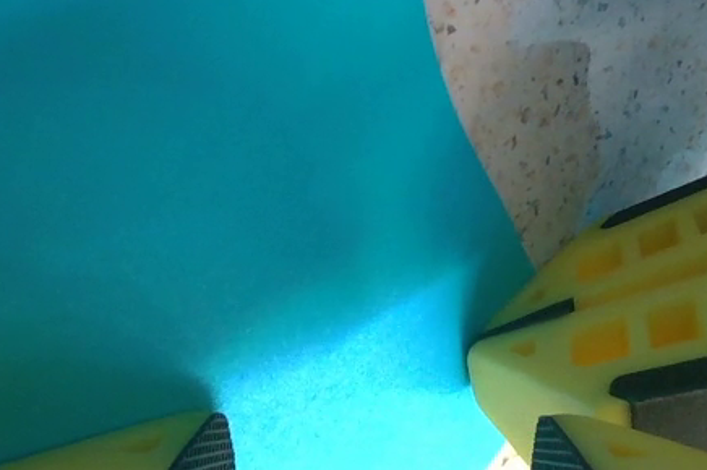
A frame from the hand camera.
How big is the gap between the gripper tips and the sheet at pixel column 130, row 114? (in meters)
0.058
